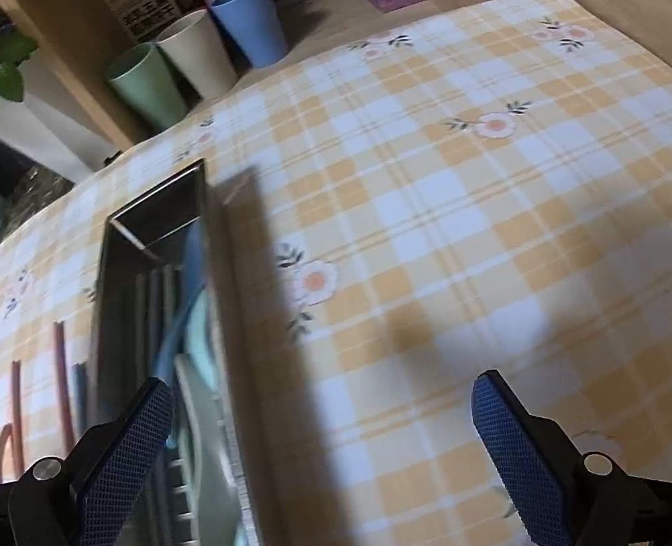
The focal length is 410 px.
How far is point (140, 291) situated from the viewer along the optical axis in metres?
0.279

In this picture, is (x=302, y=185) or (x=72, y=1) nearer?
(x=302, y=185)

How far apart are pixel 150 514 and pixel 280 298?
150 mm

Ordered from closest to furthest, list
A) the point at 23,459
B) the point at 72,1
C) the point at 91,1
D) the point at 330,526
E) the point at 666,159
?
the point at 330,526
the point at 666,159
the point at 23,459
the point at 72,1
the point at 91,1

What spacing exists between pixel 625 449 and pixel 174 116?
1.756 feet

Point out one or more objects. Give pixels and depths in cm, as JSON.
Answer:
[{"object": "bare cloth", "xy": [526, 203], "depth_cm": 22.3}]

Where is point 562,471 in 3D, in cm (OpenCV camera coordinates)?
(4.6, 4.0, 6.7)

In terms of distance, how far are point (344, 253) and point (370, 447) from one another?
0.114 metres

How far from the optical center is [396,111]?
0.306 m

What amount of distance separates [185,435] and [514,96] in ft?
1.057

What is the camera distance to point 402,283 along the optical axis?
222 mm

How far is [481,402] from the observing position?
0.105 meters

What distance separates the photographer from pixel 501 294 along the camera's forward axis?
201 millimetres

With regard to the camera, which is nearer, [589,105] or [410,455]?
[410,455]

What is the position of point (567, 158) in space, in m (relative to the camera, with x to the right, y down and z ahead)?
(0.149, -0.073, 0.230)

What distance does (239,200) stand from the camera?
306 mm

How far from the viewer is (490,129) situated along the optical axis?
264 millimetres

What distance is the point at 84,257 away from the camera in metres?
0.343
